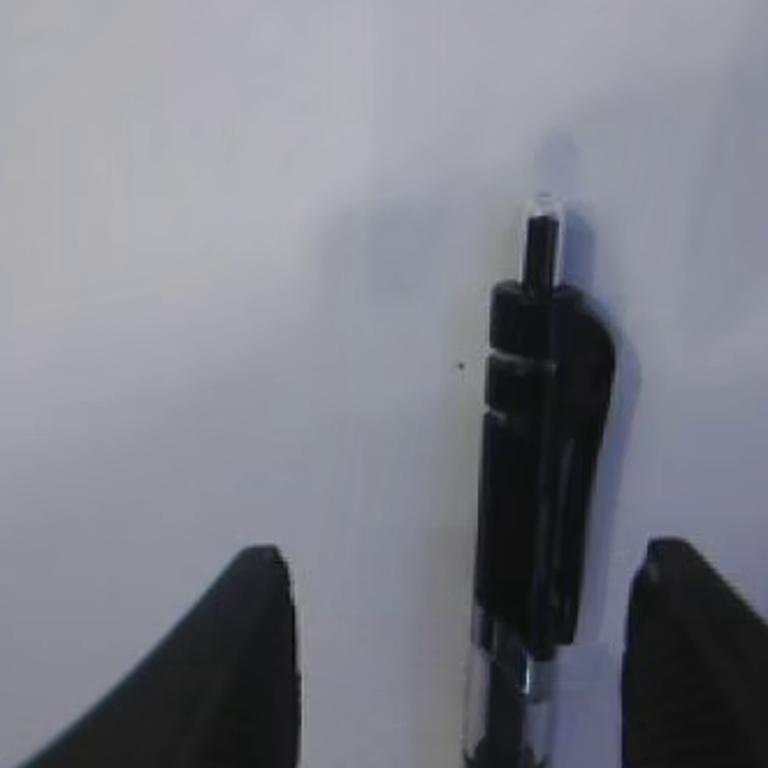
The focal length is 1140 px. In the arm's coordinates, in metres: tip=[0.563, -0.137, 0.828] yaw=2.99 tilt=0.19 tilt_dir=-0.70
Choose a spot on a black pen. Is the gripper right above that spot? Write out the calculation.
Black pen: at (532, 523)
Where the gripper would land: (480, 473)
Offset right in the image ~ 0.007 m
Offset up in the image ~ -0.006 m
Image right, in the arm's axes = (cos(yaw), sin(yaw)) = (cos(2.99), sin(2.99)) = (-0.989, 0.151)
Image up, in the arm's axes = (-sin(yaw), cos(yaw)) = (-0.151, -0.989)
Move = offset right * image right + offset up * image up = 0.007 * (-0.989, 0.151) + (-0.006) * (-0.151, -0.989) = (-0.006, 0.007) m
Target = tip + move = (0.563, -0.137) + (-0.006, 0.007) = (0.557, -0.130) m
Length of the move = sqrt((-0.006)**2 + 0.007**2) = 0.009 m
Lined up (within 0.02 m)? 0.009 < 0.02, so yes
